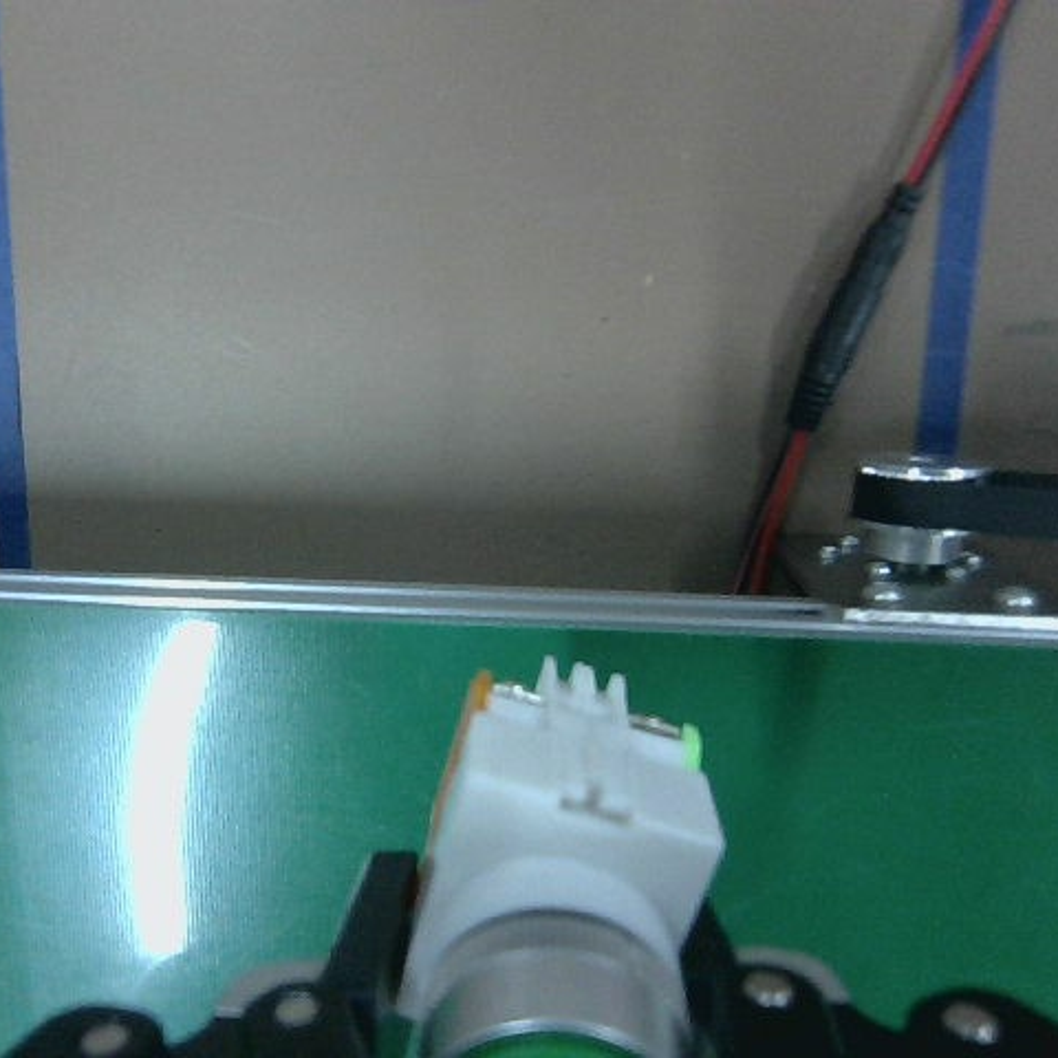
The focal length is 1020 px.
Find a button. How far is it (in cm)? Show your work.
Location: (578, 847)
Opposite edges: (425, 847), (708, 892)
Span in pixels = √((708 − 425)² + (892 − 847)²) = 287 px
True span ≈ 3.7 cm
Depth = focal length × true span / span in pixels = 1020 × 3.7 / 287 = 13.1 cm
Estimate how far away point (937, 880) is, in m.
0.20
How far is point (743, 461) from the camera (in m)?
0.26
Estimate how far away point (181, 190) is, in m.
0.26
